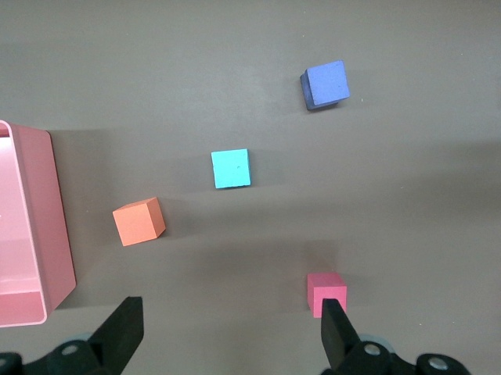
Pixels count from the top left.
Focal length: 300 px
Input: Excluding the object nearer the right edge of the view, which one remains, the free block located at 324,285 or the orange block located at 139,222?
Output: The orange block.
Input: If the aim is to nudge the orange block located at 139,222 so it ends up nearer the free block located at 324,285, should the gripper contact the orange block located at 139,222 on its left or right side from the camera's perspective?
Output: Left.
